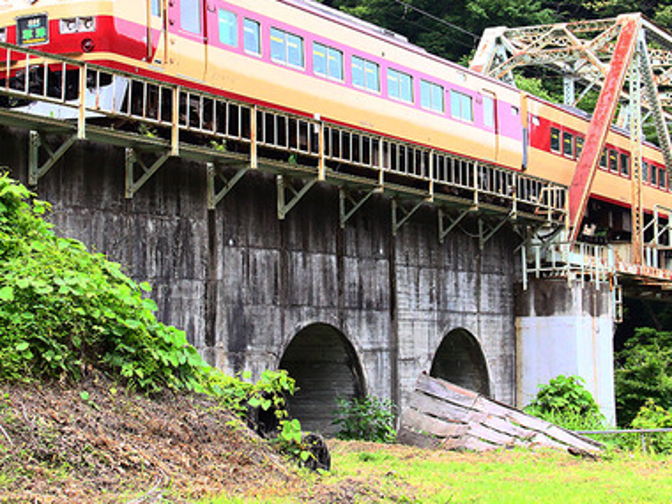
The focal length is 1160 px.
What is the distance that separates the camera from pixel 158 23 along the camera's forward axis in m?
19.4

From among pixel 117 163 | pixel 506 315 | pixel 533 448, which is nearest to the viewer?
pixel 117 163

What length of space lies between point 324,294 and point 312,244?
3.27ft

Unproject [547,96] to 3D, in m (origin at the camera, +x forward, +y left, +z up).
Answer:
(54.74, -10.07, 7.42)

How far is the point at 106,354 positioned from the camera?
13139 millimetres

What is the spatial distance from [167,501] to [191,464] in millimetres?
1602

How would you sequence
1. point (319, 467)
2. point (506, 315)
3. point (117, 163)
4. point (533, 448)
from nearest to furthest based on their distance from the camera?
point (319, 467), point (117, 163), point (533, 448), point (506, 315)

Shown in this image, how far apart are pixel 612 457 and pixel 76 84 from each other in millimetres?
11480

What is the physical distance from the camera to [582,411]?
27.5 m

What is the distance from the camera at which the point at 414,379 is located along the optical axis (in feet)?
81.3

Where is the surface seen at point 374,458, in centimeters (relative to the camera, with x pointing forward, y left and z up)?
(1880, -62, -335)

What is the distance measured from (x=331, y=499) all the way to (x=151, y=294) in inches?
273

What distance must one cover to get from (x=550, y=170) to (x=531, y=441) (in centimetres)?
1370

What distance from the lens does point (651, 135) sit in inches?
2174

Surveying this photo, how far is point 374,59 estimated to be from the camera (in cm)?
2538

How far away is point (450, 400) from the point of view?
904 inches

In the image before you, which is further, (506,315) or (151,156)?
(506,315)

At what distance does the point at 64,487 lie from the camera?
1072 centimetres

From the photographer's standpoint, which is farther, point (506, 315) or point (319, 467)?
point (506, 315)

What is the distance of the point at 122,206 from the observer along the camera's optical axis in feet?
58.8

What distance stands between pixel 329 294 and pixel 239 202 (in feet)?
10.2

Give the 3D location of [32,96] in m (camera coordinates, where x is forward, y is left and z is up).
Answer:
(15.26, 4.00, 2.05)
